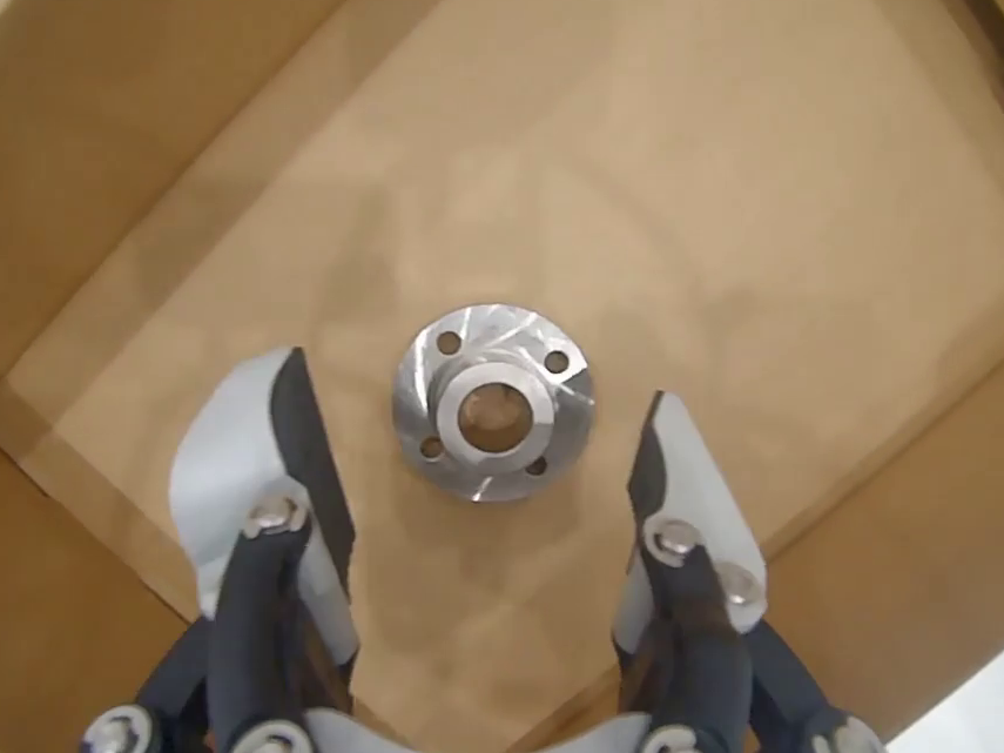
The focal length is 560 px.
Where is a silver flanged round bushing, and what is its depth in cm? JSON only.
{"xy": [492, 397], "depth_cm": 16.2}
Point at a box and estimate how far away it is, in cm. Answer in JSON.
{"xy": [96, 92], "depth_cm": 10.6}
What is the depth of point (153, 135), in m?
0.127
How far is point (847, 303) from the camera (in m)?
0.158
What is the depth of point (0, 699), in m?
0.110
